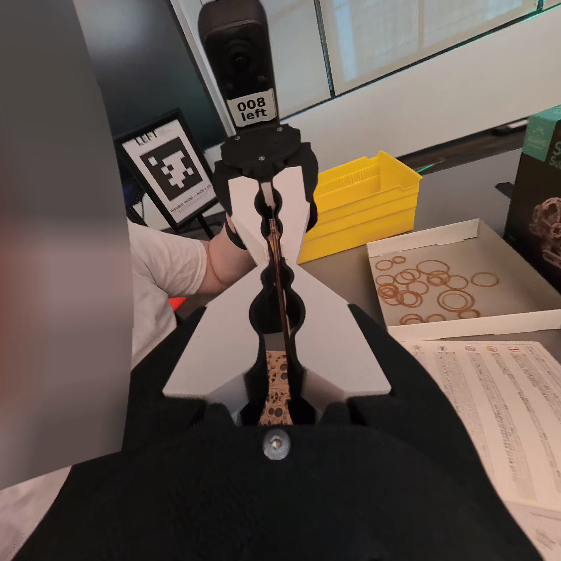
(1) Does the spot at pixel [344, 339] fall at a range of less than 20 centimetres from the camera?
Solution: Yes
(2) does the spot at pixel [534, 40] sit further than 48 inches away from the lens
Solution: Yes
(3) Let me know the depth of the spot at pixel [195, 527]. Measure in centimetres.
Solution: Around 4 centimetres.
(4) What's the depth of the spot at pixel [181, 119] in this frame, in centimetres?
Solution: Depth: 77 centimetres.
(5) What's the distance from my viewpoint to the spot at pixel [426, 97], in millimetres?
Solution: It's 2135 millimetres away.
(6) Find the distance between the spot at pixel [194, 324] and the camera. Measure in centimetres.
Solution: Roughly 9 centimetres.
